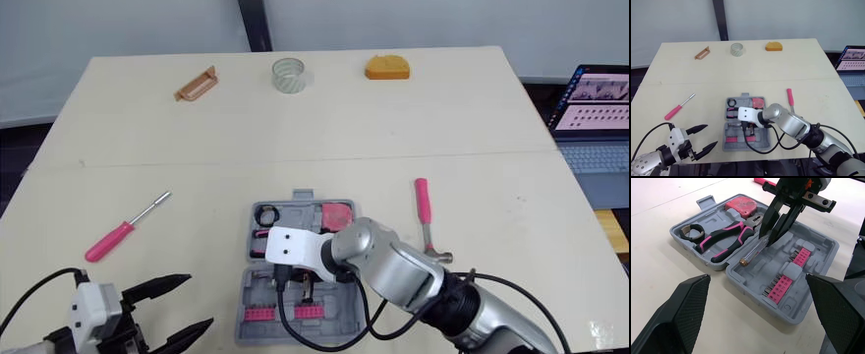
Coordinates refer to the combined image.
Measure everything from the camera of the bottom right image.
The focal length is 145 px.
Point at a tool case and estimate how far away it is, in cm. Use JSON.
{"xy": [752, 276], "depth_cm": 20.8}
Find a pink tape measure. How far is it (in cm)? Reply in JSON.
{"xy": [741, 207], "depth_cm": 30.2}
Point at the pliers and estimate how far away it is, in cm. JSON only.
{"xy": [718, 235], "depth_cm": 24.7}
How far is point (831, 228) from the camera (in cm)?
31.4
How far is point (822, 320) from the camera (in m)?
0.082
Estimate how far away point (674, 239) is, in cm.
23.9
